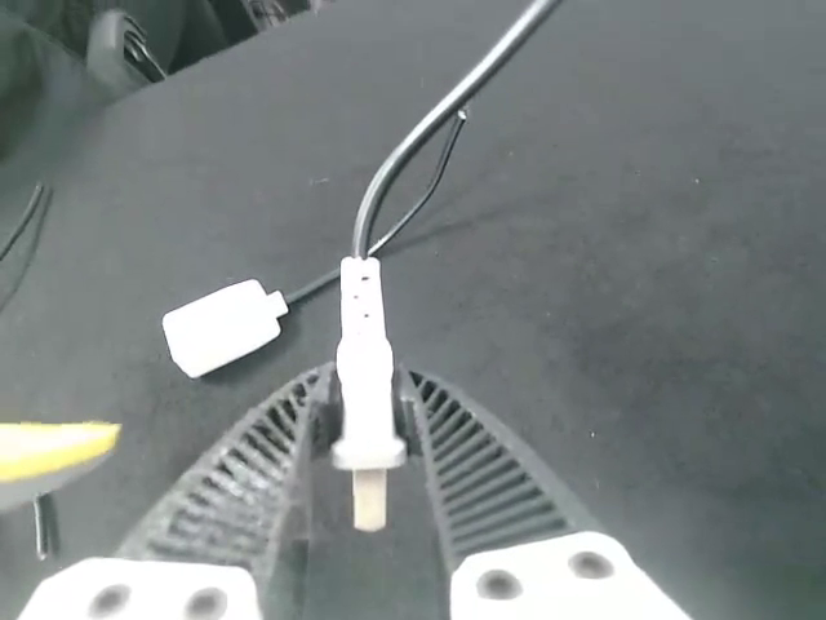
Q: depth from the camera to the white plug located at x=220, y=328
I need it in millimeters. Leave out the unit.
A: 273
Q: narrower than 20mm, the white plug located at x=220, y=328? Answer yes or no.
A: no
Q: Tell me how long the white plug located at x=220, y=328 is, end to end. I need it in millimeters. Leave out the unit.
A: 58
